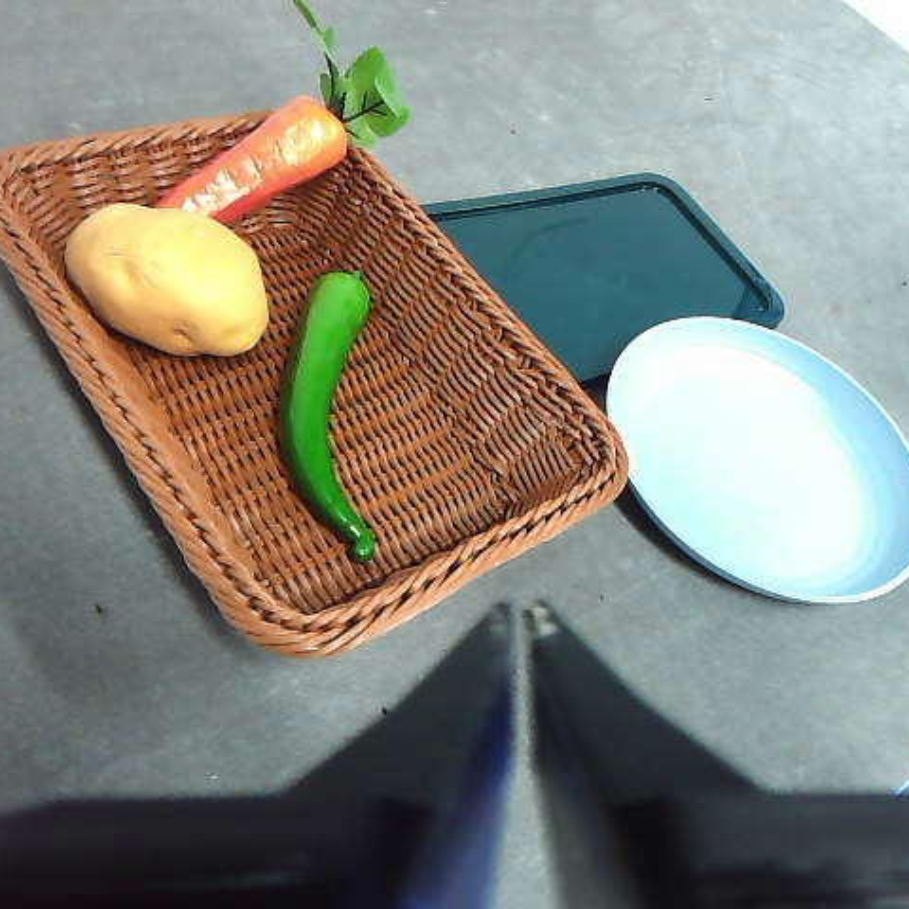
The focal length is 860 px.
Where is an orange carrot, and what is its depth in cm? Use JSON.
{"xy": [264, 161], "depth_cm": 44.4}
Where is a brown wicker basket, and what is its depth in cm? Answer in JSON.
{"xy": [470, 483], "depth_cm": 42.8}
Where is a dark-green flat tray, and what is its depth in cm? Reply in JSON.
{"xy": [593, 256], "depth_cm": 58.3}
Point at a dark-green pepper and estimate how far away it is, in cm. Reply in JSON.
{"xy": [313, 404], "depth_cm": 40.2}
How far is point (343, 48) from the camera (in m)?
0.652
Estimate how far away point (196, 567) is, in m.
0.311
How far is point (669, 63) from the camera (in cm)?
79.3
